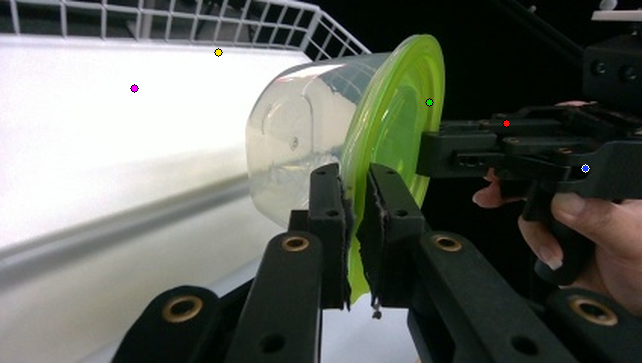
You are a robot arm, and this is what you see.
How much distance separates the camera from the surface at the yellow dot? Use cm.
31.6 cm

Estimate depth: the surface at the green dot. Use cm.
17.1 cm

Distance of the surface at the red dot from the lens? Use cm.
19.6 cm

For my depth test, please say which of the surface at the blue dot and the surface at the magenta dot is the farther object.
the surface at the magenta dot

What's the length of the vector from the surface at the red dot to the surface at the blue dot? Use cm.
5.3 cm

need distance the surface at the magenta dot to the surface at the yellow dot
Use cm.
9.7 cm

